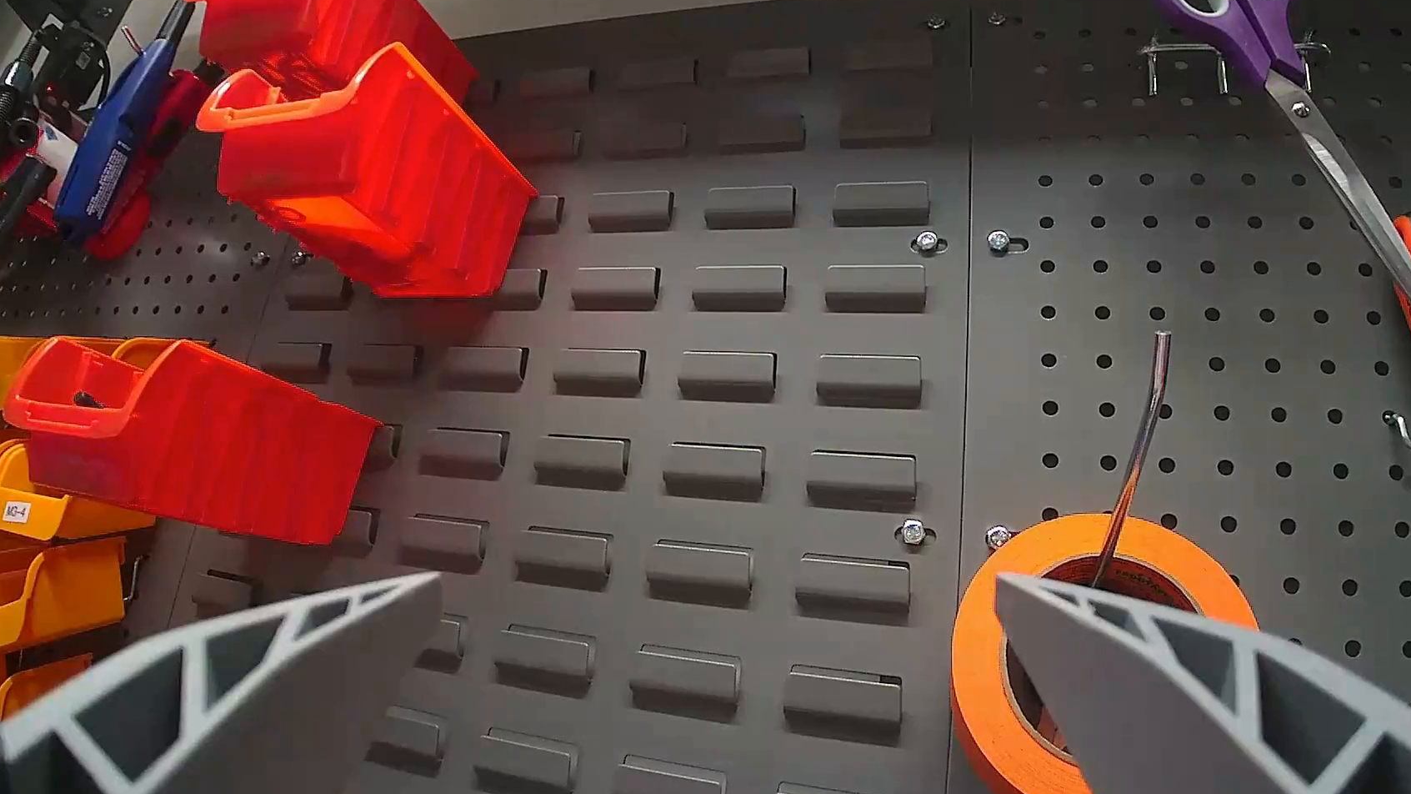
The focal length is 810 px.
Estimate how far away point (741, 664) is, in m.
0.367
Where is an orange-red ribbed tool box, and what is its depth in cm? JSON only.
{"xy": [203, 440], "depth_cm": 35.0}
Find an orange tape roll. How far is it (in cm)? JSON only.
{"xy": [1159, 566], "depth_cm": 29.6}
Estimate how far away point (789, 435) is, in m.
0.402
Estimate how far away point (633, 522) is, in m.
0.406
